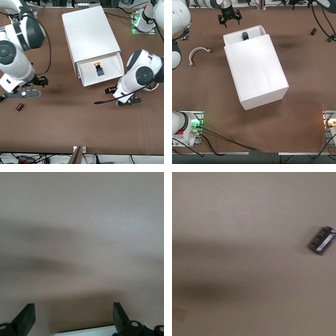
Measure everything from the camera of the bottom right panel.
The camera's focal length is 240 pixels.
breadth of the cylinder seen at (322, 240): 3.3 centimetres.
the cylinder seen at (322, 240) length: 5.5 centimetres.
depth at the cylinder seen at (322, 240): 45.0 centimetres.
